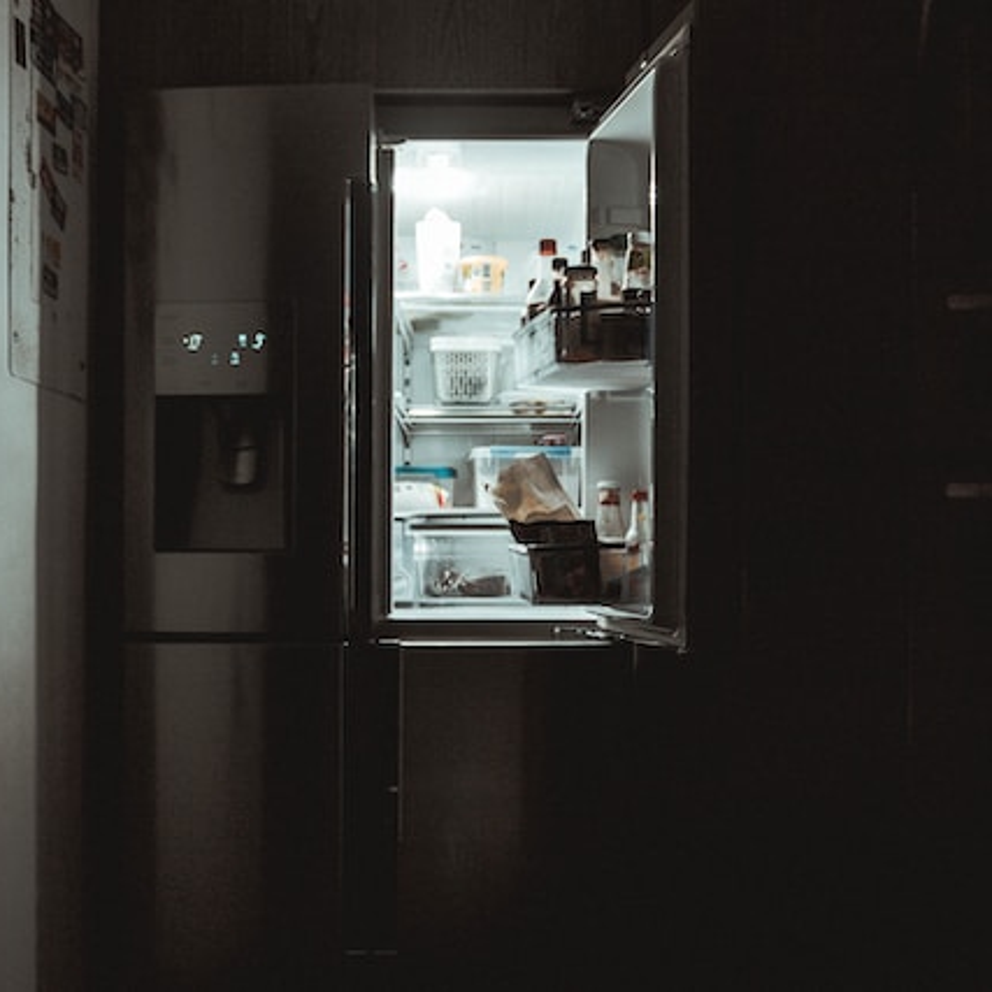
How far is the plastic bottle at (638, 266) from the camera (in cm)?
216.8
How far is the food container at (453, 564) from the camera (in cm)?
264.1
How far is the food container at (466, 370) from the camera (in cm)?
265.4
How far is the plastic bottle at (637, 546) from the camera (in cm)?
234.8
